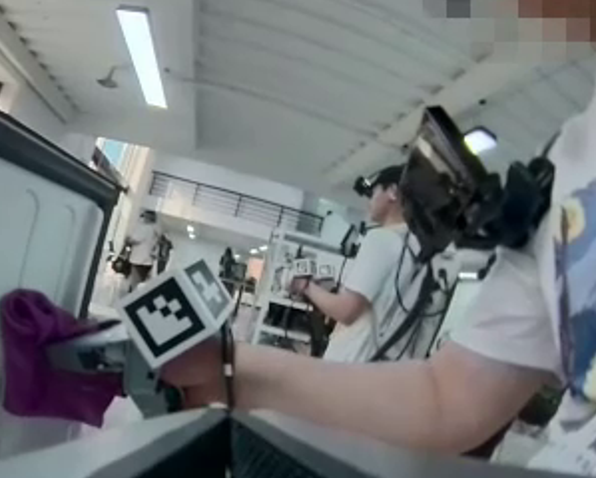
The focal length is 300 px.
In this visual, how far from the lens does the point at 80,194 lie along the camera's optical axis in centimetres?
25.7

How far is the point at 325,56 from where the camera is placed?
208.3 centimetres

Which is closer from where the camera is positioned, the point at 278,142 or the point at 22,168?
the point at 22,168

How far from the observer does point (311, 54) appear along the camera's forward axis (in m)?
2.076

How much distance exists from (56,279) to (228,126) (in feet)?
11.157

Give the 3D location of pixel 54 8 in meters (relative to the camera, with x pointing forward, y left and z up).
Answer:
(1.523, 1.713, 1.871)

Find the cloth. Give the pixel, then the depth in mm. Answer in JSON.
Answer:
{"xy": [36, 359], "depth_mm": 204}

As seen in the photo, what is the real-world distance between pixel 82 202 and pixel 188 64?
95.55 inches

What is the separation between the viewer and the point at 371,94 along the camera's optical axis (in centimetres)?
242.6

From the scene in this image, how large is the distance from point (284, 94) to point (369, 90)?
74.2 cm

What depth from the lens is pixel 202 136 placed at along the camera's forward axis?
3627mm

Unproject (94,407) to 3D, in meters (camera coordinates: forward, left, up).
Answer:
(0.254, 0.221, -0.192)

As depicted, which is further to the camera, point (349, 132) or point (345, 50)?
point (349, 132)

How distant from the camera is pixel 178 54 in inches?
82.07

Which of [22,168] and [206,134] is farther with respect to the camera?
[206,134]

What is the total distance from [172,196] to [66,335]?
422.5 cm

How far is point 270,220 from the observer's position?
442.9 centimetres

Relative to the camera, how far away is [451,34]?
1651 millimetres
